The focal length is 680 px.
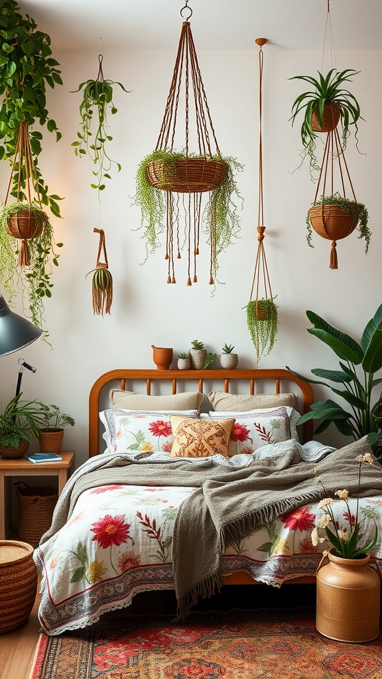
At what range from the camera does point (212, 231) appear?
3867mm

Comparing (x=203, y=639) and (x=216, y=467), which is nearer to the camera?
(x=203, y=639)

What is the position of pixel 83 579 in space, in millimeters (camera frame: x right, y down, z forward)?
(-450, 1011, 2859)

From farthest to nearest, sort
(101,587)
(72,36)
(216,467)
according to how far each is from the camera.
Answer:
(72,36)
(216,467)
(101,587)

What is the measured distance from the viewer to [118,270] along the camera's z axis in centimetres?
475

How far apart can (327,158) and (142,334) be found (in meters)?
1.79

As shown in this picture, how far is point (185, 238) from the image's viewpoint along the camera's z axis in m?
4.73

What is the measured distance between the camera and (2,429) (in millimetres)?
4383

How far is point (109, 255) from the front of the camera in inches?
187

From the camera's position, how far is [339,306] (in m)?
4.82

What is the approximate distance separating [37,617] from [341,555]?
1.42 m

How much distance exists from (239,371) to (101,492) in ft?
5.50

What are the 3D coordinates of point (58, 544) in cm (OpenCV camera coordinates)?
(-58, 90, 298)

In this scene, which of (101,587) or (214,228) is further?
(214,228)

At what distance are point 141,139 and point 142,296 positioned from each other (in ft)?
3.58

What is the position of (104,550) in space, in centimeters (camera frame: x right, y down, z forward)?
(-37, 89, 288)

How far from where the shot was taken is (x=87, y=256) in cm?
473

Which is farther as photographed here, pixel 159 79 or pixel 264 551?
pixel 159 79

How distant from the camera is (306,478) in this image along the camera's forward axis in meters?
3.42

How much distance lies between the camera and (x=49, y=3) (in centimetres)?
406

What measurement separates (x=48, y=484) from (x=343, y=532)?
255cm

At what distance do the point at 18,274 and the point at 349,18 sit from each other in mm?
2722

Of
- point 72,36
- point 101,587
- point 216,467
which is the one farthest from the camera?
point 72,36
